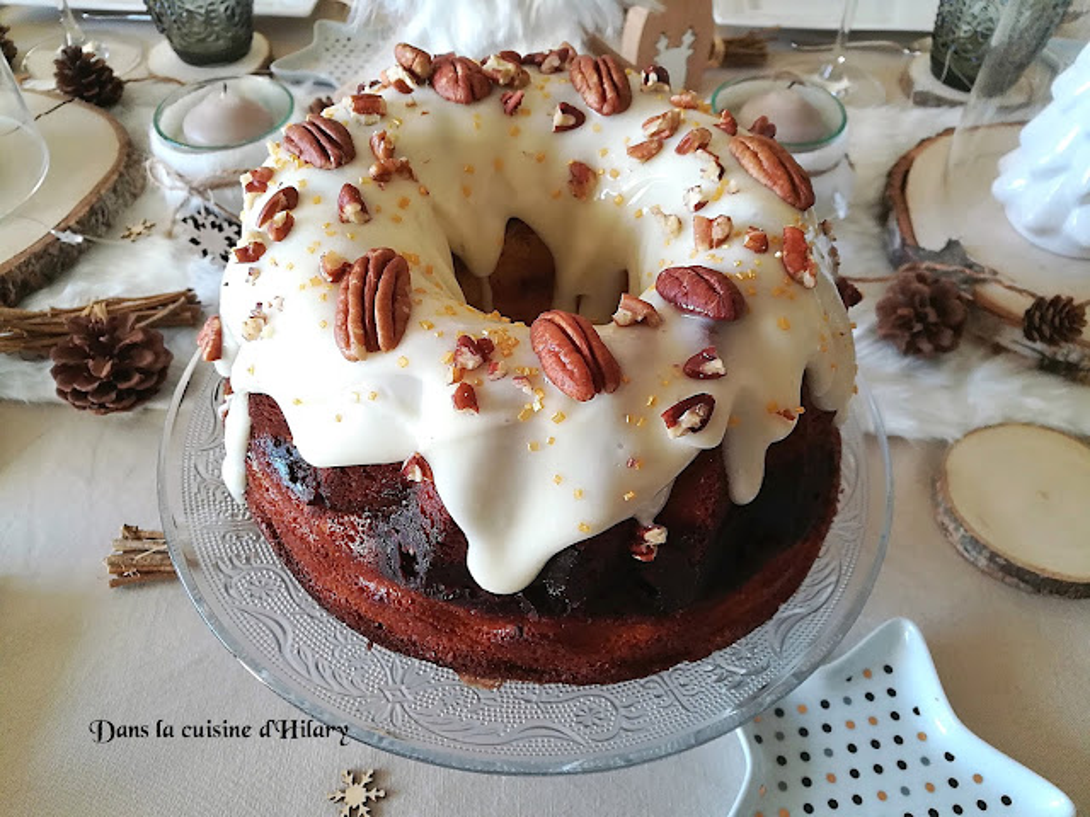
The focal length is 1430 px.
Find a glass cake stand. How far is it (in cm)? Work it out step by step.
Pixel: (511, 708)
Opposite edges: (189, 596), (823, 657)
Size in pixels = sqrt((823 - 189)^2 + (657 - 596)^2) = 637 px
Actual size ≈ 24.0 cm
Depth = focal length * actual size / size in pixels = 1430 * 24.0 / 637 = 53.9 cm
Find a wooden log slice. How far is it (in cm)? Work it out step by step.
Pixel: (981, 242)
Opposite edges: (910, 150), (1087, 378)
Size in pixels = sqrt((1087 - 910)^2 + (378 - 150)^2) = 289 px
Actual size ≈ 14.7 cm
Depth = focal length * actual size / size in pixels = 1430 * 14.7 / 289 = 72.7 cm
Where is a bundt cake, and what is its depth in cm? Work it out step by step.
Pixel: (533, 366)
Opposite edges: (283, 137), (789, 591)
Size in pixels = sqrt((789 - 283)^2 + (591 - 137)^2) = 680 px
Actual size ≈ 24.4 cm
Depth = focal length * actual size / size in pixels = 1430 * 24.4 / 680 = 51.3 cm
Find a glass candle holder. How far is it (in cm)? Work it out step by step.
Pixel: (799, 130)
Opposite edges: (750, 77), (852, 188)
Size in pixels = sqrt((852 - 750)^2 + (188 - 77)^2) = 151 px
Actual size ≈ 7.6 cm
Depth = focal length * actual size / size in pixels = 1430 * 7.6 / 151 = 72.0 cm
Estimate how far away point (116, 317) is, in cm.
67.9
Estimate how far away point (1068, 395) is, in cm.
67.2
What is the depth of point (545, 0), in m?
0.709
